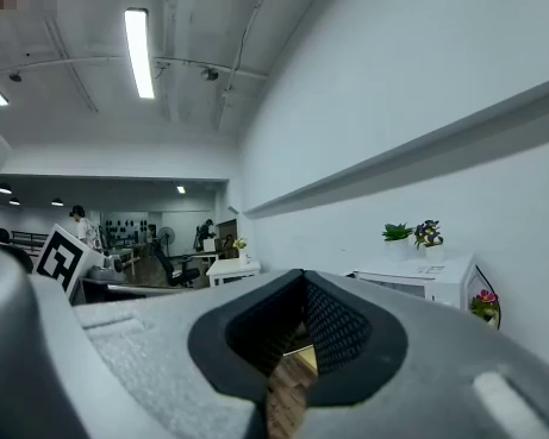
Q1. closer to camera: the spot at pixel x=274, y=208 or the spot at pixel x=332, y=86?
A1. the spot at pixel x=332, y=86

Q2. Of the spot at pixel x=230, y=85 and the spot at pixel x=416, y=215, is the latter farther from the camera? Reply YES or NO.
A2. NO

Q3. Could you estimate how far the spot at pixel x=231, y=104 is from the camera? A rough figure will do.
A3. 8 ft

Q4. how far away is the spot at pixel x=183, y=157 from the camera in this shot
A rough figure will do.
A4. 10 ft

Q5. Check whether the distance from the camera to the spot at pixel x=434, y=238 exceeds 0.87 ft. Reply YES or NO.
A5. YES

